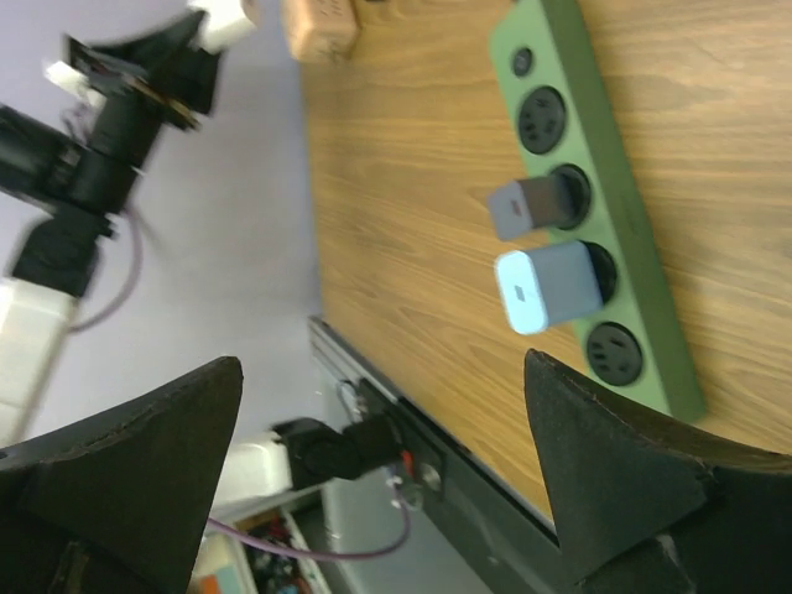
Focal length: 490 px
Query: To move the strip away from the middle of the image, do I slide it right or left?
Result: Right.
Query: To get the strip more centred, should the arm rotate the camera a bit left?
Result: No.
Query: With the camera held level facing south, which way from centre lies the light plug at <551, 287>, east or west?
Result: West.
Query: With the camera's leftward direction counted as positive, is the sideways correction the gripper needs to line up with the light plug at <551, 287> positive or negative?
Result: Negative.
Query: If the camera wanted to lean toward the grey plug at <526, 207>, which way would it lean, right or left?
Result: Right.
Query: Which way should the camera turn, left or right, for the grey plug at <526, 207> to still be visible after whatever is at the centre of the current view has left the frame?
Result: Right.
